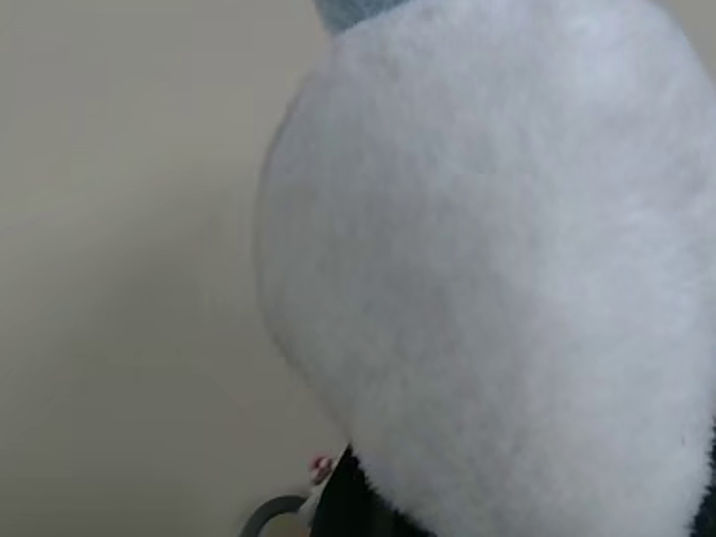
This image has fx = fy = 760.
> distance from camera to the spot at pixel (466, 148)?
Options: 0.17 meters | 0.12 meters | 0.09 meters | 0.06 meters
0.06 meters
> distance from camera to the spot at pixel (669, 239)?
Options: 0.06 meters | 0.11 meters
0.06 meters
> distance from camera to the spot at pixel (703, 182)?
Options: 0.30 meters | 0.06 meters | 0.14 meters | 0.66 meters
0.06 meters
> distance from camera to the spot at pixel (587, 299)?
Options: 0.12 meters | 0.06 meters | 0.24 meters | 0.03 meters
0.06 meters
> distance from camera to the spot at pixel (606, 136)?
Options: 0.61 meters | 0.28 meters | 0.06 meters | 0.13 meters
0.06 meters
> distance from camera to the spot at pixel (655, 151)?
Options: 0.03 meters | 0.01 meters | 0.06 meters | 0.02 meters
0.06 meters
> What's the range from the camera to the spot at pixel (680, 425)?
Options: 0.10 meters | 0.06 meters | 0.17 meters | 0.28 meters
0.06 meters
> From the spot at pixel (655, 151), how far is the spot at pixel (680, 425)? Round it.
0.02 meters
